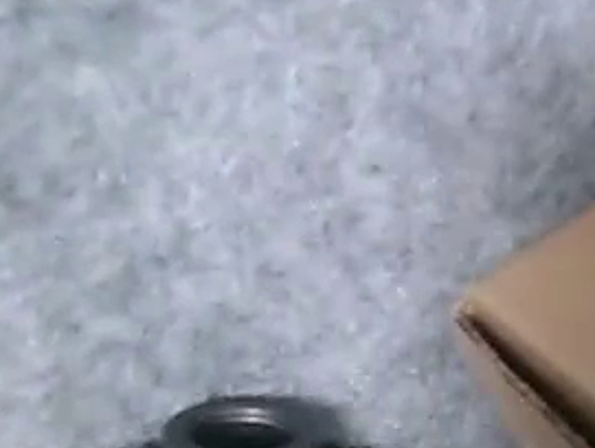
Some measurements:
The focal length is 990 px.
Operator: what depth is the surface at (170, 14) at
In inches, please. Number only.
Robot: 4.1
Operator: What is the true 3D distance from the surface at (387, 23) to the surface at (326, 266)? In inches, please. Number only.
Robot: 1.1
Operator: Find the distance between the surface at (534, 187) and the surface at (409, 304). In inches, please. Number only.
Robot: 0.8
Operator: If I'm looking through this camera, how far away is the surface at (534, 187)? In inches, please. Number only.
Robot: 4.6
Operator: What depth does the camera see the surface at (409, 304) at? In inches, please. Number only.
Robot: 4.7
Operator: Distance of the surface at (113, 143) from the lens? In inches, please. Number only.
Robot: 4.2
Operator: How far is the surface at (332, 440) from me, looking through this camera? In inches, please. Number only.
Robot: 4.7
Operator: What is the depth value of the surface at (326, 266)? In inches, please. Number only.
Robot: 4.5
